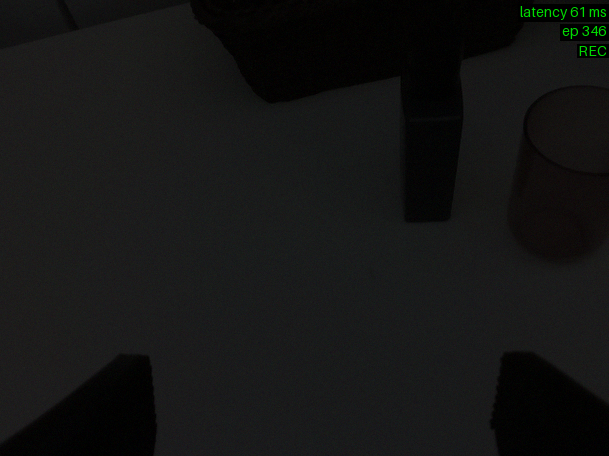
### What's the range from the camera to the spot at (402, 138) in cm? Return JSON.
{"value_cm": 37.4}

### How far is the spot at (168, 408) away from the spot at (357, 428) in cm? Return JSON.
{"value_cm": 11.8}

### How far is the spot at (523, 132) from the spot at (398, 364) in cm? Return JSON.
{"value_cm": 15.9}

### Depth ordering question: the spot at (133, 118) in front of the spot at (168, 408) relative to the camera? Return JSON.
{"value": false}

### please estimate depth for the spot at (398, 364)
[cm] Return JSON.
{"value_cm": 36.5}

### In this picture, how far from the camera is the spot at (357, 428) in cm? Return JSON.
{"value_cm": 34.6}

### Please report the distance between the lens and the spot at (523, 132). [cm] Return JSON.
{"value_cm": 33.4}

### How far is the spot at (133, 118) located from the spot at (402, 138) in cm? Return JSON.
{"value_cm": 26.6}

